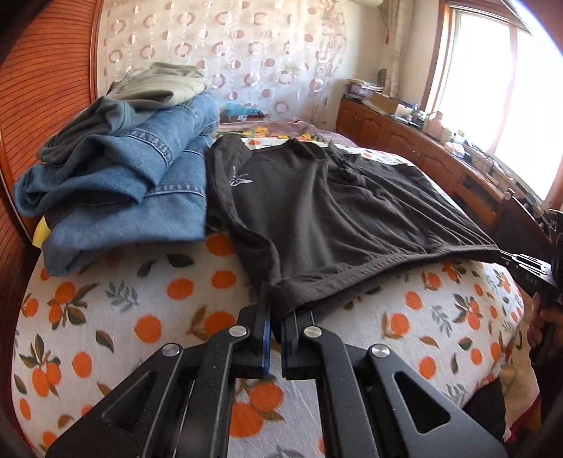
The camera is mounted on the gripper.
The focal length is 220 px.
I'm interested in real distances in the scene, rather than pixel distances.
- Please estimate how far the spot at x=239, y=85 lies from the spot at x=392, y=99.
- That's roughly 1.308 m.
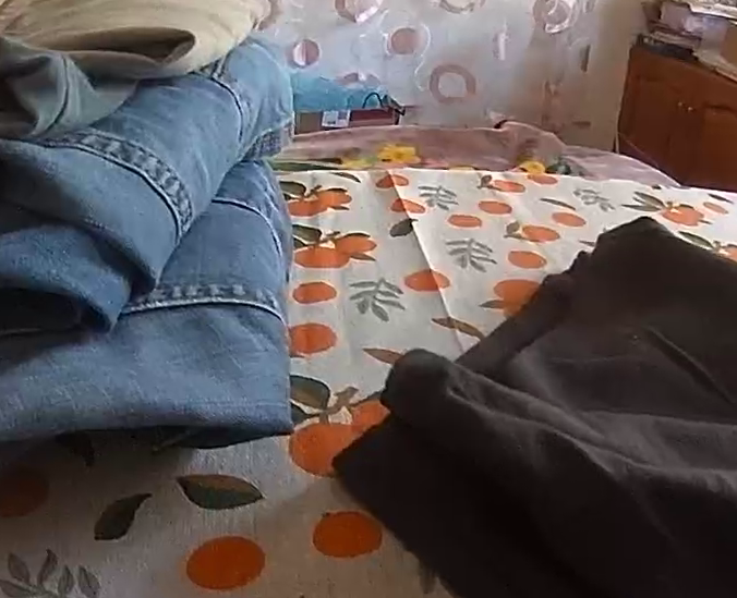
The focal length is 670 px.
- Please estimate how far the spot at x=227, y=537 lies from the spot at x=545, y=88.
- That's roughly 2.152 m.
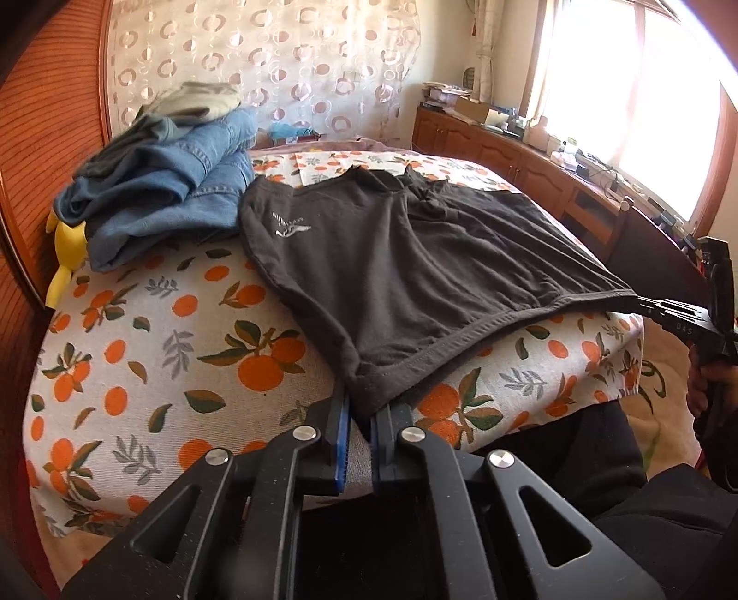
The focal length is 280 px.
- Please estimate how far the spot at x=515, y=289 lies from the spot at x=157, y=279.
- That's roughly 0.294 m.
